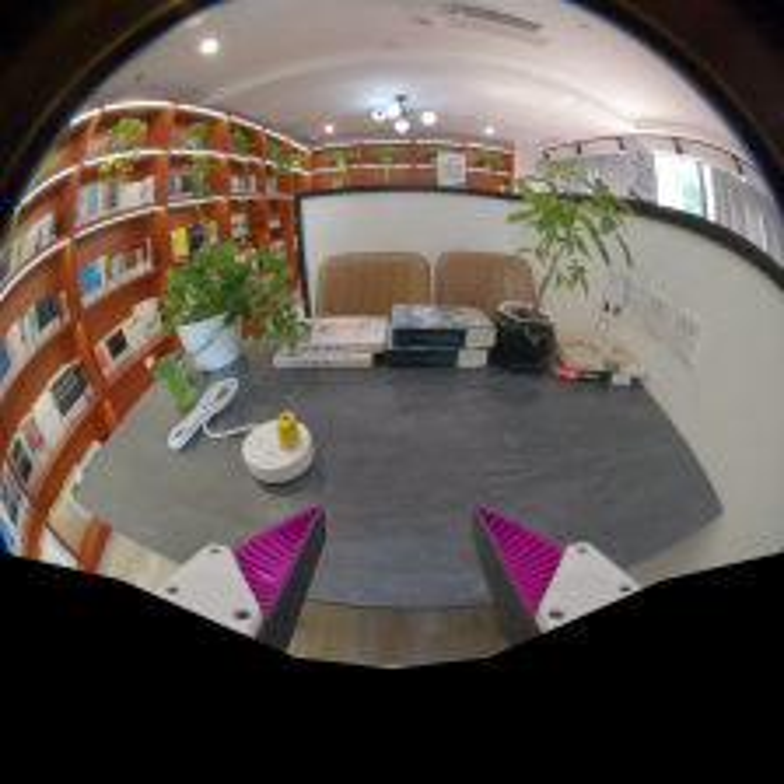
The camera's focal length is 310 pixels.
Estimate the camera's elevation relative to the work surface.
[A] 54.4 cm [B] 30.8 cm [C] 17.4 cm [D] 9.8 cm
[B]
